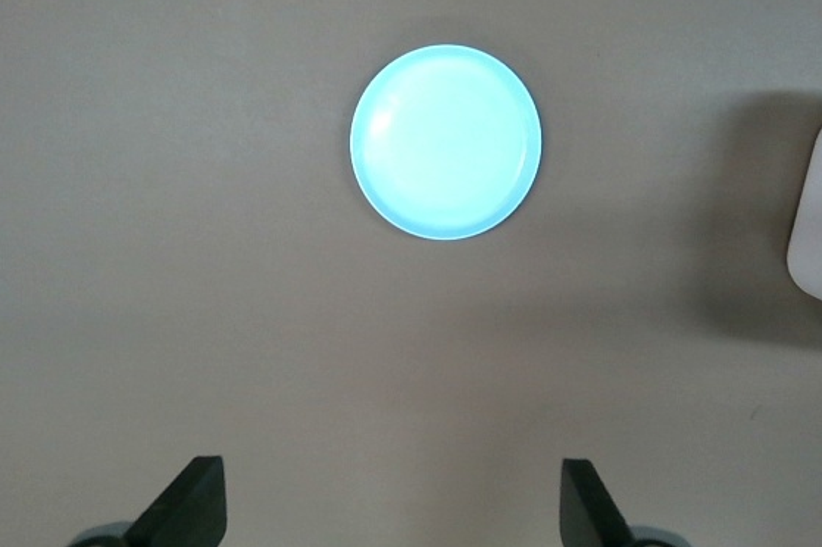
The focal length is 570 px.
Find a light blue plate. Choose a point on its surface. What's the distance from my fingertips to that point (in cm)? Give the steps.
Where the fingertips would meet: at (392, 491), depth ~ 16.4 cm
Light blue plate: at (444, 125), depth ~ 56.1 cm
Ahead = object depth - fingertip depth = 56.1 - 16.4 = 39.7 cm
Right of the fingertips ~ 2.7 cm
Down from the fingertips ~ -21.0 cm
Straight-line distance = sqrt(ahead**2 + right**2 + down**2) = sqrt(39.7**2 + 2.7**2 + (-21.0)**2) = 45.0 cm
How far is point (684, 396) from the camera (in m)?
0.622
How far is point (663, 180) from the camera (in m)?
0.574
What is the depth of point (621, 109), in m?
0.561
